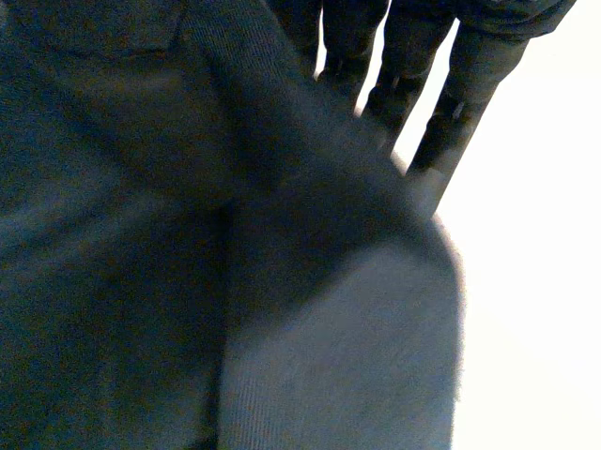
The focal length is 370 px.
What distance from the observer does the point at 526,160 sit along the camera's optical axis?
48.1 cm

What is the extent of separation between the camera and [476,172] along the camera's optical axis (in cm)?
50.9

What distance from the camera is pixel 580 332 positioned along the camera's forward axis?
0.469 meters

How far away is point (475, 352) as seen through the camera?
0.527 m

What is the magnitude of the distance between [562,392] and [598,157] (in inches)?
12.08

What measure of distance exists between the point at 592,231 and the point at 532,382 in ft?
0.711

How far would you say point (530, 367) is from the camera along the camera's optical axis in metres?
0.497

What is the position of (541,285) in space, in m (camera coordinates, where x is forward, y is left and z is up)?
(0.484, -0.322, -0.084)

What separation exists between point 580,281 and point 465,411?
0.799ft

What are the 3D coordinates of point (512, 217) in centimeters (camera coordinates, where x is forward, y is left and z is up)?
(49.4, -28.9, 0.7)

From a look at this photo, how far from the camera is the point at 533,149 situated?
1.563 ft

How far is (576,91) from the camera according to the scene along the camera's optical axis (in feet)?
1.484

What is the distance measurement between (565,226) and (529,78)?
196 millimetres

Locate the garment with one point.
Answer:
(142, 233)

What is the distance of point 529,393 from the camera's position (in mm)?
500
